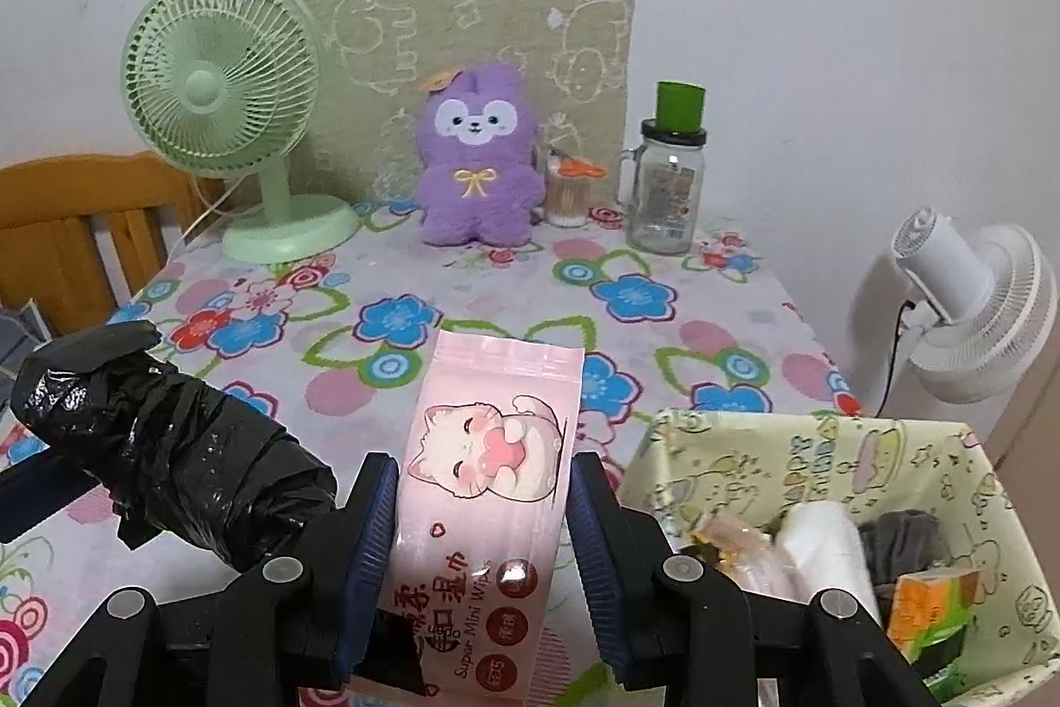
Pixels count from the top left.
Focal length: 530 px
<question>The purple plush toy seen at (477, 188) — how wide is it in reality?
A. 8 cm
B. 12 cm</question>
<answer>B</answer>
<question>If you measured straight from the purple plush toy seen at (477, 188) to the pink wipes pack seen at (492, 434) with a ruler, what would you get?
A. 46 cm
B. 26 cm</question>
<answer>A</answer>
